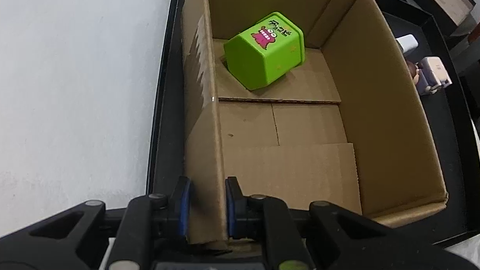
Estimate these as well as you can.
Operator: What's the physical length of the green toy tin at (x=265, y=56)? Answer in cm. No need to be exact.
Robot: 7 cm.
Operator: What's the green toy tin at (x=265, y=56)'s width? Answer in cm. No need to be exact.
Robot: 5 cm.
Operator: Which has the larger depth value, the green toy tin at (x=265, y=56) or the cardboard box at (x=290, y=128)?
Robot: The cardboard box.
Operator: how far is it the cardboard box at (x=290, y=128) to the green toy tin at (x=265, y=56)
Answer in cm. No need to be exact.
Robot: 7 cm.
